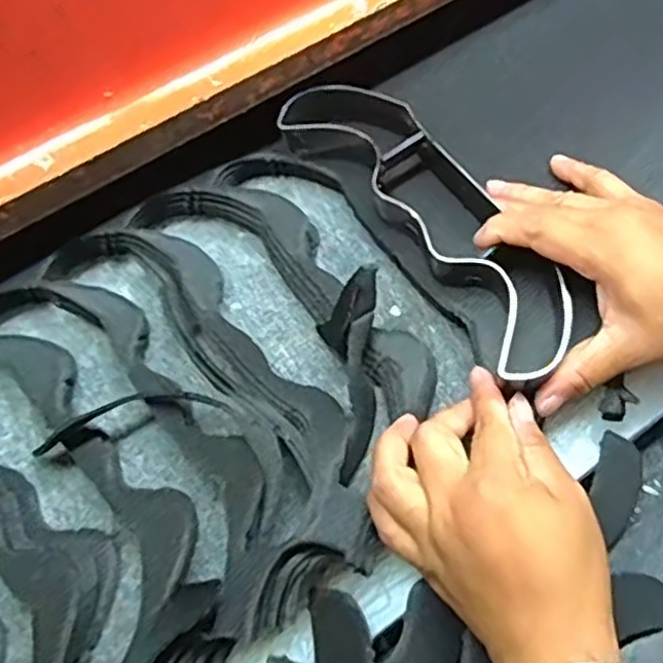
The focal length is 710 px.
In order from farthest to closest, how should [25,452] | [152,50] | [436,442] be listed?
[25,452]
[152,50]
[436,442]

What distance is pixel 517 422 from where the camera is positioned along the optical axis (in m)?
0.356

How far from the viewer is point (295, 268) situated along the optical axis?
435mm

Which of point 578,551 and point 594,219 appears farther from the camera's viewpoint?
point 594,219

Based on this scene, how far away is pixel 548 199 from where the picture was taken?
0.396 meters

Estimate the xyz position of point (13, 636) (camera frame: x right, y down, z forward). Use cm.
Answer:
(-15.4, 15.0, 40.1)

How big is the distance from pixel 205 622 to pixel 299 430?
98 mm

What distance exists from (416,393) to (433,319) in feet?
0.188

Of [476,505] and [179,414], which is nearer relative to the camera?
[476,505]

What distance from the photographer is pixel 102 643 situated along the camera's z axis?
38.9 centimetres

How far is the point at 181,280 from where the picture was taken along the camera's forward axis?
435 mm

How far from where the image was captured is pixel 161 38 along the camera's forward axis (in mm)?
384

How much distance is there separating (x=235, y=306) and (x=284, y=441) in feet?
0.326

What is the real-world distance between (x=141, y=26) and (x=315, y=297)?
0.566 feet

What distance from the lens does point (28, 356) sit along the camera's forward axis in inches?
16.89

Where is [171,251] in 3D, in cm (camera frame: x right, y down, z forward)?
(-9.2, -4.9, 43.8)

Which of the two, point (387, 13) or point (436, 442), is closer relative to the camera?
point (436, 442)

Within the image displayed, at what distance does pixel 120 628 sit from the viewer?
395mm

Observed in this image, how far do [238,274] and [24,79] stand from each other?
0.157 meters

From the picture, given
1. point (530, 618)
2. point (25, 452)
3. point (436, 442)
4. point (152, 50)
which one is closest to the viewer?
point (530, 618)

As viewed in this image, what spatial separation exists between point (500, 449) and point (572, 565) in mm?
59

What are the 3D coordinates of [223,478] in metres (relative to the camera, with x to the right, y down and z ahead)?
(-0.051, 0.072, 0.377)

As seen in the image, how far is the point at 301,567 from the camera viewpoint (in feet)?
1.169
